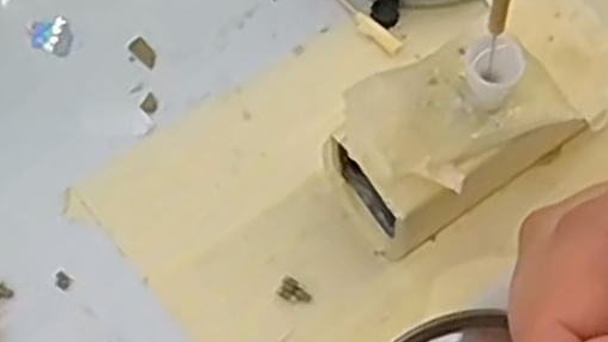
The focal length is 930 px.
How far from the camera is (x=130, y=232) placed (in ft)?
0.857

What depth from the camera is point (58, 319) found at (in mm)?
252

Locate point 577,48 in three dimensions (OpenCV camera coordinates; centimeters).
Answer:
(7.2, -3.2, 23.7)

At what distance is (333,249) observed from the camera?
255 mm

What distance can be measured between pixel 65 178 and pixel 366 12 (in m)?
0.100

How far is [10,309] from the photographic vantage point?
0.254 metres

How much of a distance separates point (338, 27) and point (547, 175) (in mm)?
78

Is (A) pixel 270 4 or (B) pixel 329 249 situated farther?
(A) pixel 270 4

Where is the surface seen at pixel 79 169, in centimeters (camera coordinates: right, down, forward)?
(-6.2, -0.1, 26.9)

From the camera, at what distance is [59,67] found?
0.284 m

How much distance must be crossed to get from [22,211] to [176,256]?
4.5cm

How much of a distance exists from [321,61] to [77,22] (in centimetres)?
7.6

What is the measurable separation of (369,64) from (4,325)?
122 millimetres

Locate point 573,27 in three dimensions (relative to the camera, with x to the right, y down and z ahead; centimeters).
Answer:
(7.2, -3.8, 23.9)

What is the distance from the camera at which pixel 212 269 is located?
255mm

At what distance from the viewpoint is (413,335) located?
23.3cm

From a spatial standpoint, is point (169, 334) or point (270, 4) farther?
point (270, 4)

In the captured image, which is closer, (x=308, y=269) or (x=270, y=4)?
(x=308, y=269)

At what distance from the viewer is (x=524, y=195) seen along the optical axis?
0.838 feet

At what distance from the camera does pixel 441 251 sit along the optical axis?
0.252 meters

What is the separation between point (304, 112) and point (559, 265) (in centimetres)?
11.6
